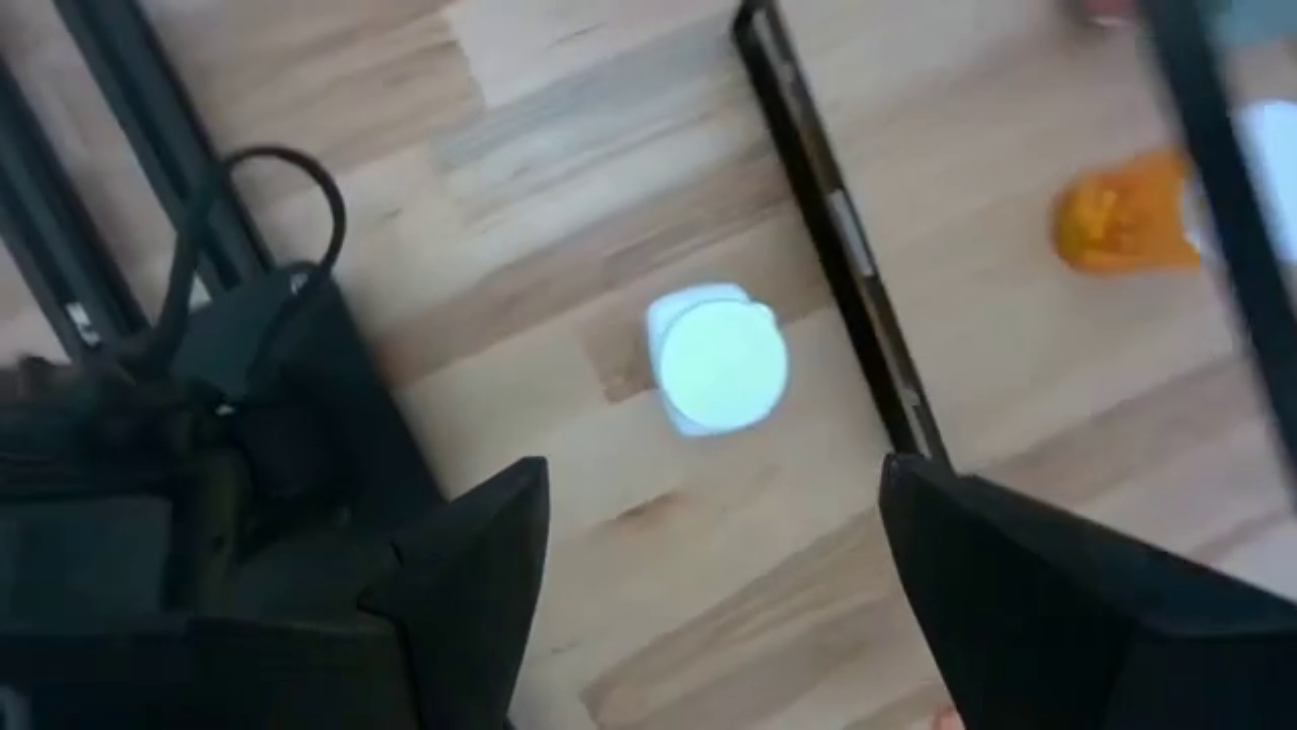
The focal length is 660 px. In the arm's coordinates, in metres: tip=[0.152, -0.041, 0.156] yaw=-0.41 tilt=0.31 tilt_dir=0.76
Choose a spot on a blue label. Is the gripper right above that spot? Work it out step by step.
Blue label: at (714, 361)
Spot straight below the gripper: (632, 390)
Gap right in the picture ≈ 0.018 m
Gap up in the picture ≈ 0.016 m
Picture right, in the arm's axes = (cos(yaw), sin(yaw)) = (cos(-0.41), sin(-0.41)) = (0.917, -0.399)
Picture up, in the arm's axes = (-sin(yaw), cos(yaw)) = (0.399, 0.917)
Move = gap right · picture right + gap up · picture up = 0.018 · (0.917, -0.399) + 0.016 · (0.399, 0.917) = (0.023, 0.007) m
New position = tip + move = (0.152, -0.041) + (0.023, 0.007) = (0.175, -0.034) m
Length of the move = √(0.023² + 0.007²) = 0.024 m
Lined up (within 0.02 m)? 0.024 ≥ 0.02, so no
